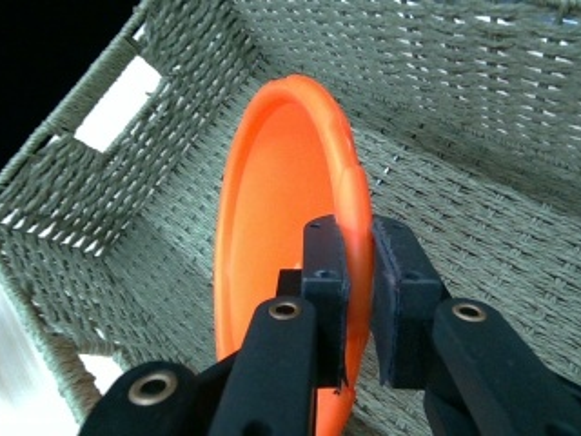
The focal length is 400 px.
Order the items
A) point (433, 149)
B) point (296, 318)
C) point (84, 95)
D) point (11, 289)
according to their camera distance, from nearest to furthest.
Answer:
point (296, 318) < point (11, 289) < point (433, 149) < point (84, 95)

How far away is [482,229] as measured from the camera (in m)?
0.238

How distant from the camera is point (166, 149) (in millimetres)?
367

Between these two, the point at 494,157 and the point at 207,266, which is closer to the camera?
the point at 494,157

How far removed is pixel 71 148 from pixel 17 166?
1.47 inches

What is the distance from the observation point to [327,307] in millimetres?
75

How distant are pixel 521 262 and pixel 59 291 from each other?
29.2 centimetres

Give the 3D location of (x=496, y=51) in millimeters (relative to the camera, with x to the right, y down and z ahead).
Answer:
(103, -83, 190)

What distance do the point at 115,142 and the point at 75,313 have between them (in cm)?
14.5

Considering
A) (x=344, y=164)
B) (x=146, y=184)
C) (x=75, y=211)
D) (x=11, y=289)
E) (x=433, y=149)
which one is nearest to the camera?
(x=344, y=164)

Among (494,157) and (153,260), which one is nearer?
(494,157)

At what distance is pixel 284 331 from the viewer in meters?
0.064

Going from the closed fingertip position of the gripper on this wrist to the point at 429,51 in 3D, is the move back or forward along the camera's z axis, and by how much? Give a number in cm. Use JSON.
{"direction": "forward", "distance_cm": 11.1}

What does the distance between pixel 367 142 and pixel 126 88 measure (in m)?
0.326

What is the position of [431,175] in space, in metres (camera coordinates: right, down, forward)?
(0.097, -0.029, 0.266)

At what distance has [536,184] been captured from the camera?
0.233 m

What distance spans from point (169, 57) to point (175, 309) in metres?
0.205

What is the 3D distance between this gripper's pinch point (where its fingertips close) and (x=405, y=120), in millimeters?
208

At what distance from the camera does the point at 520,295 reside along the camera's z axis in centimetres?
21.6

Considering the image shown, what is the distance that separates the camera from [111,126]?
0.458m

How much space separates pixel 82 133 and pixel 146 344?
312mm

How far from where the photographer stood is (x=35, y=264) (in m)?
0.282

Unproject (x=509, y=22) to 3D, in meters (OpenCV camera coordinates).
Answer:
(0.099, -0.088, 0.171)

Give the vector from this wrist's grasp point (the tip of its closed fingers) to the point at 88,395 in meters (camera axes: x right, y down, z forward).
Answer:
(-0.108, 0.074, 0.073)

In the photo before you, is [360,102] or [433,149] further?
[360,102]

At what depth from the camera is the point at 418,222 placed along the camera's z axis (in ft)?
0.850

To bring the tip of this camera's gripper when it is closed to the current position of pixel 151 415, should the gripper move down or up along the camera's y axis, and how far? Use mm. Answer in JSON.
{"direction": "down", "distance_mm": 19}
